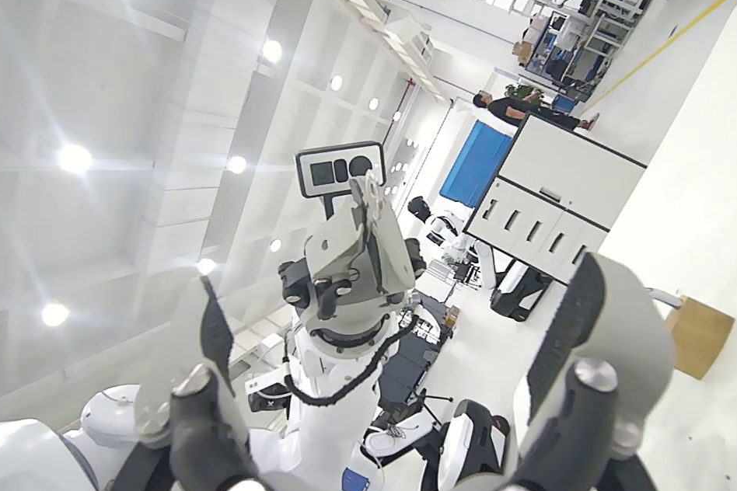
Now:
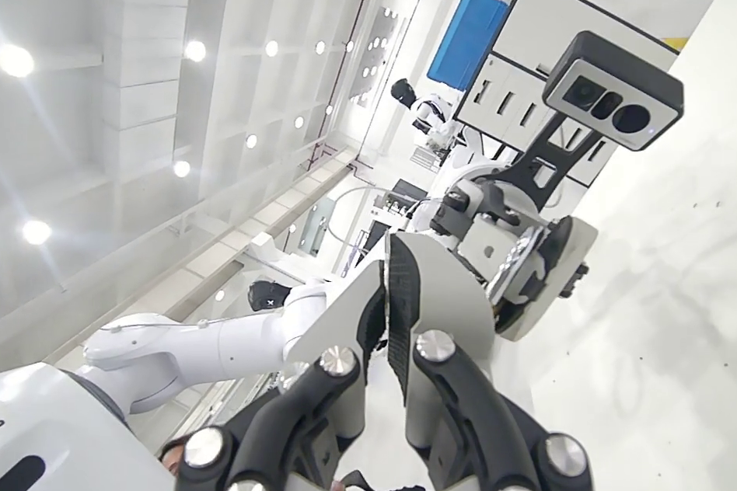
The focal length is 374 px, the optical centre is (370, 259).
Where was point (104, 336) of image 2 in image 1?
[100, 403]
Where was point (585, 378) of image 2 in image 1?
hidden
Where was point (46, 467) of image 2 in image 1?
out of view
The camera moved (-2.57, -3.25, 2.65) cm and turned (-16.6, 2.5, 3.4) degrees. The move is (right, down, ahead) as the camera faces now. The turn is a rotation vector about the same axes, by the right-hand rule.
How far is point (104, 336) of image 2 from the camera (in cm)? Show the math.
In image 1: (100, 403)
Lens distortion: too large to triangulate
Estimated depth ~ 53.3 cm
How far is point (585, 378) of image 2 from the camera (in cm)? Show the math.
In image 1: hidden, so can't triangulate
Estimated depth ~ 33.8 cm
